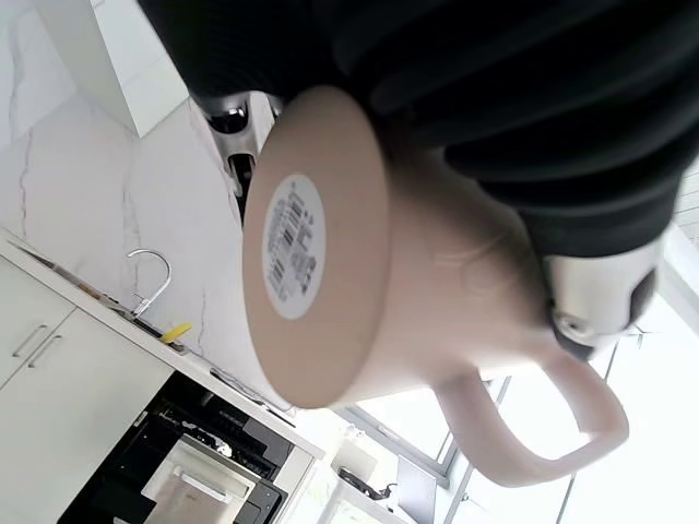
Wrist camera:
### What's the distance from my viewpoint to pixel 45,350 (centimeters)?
About 117.4 centimeters

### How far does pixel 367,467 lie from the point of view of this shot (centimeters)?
About 157.9 centimeters

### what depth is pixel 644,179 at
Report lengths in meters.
About 0.056 meters

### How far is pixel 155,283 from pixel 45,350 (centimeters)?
About 66.1 centimeters

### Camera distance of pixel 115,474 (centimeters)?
About 99.6 centimeters

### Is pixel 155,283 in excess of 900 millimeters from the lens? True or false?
True

